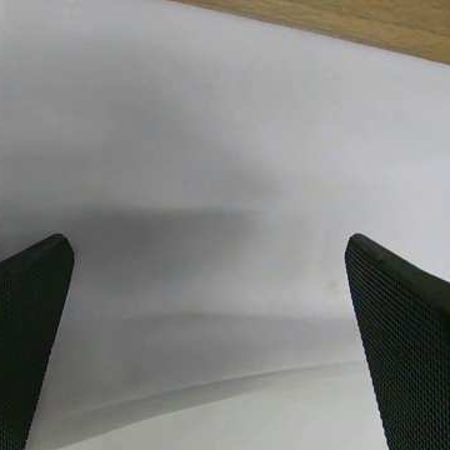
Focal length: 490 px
The gripper tips — how far from the white cloth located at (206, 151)?
The straight-line distance between the gripper tips and the white cloth is 34 millimetres.
